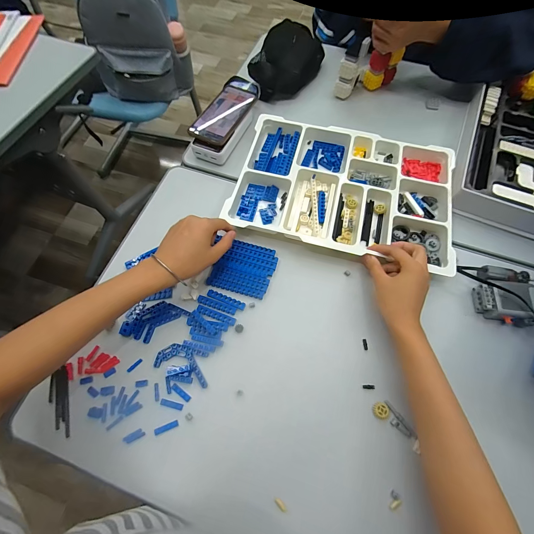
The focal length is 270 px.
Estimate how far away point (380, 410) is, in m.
0.37
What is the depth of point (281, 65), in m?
0.58
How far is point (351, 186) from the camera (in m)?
0.48
